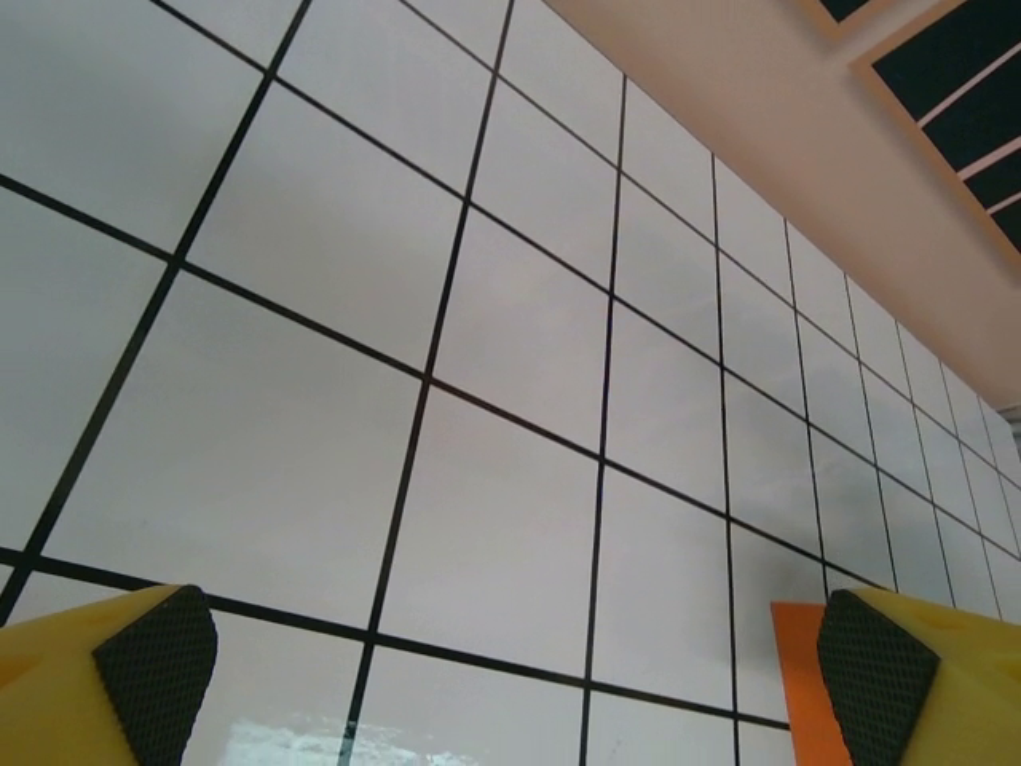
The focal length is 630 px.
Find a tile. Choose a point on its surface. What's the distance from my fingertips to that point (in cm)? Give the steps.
Where the fingertips would meet: pixel (517, 616), depth ≈ 9.4 cm
Tile: pixel (257, 431), depth ≈ 20.8 cm
Forward = object depth − fingertip depth = 20.8 − 9.4 = 11.4 cm
Right of the fingertips ≈ -8.4 cm
Down from the fingertips ≈ -1.9 cm
Distance = √(forward² + right² + down²) = √(11.4² + (-8.4)² + (-1.9)²) = 14.3 cm
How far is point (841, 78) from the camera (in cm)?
45.4
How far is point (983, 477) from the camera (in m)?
0.653
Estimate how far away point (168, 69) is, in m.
0.231
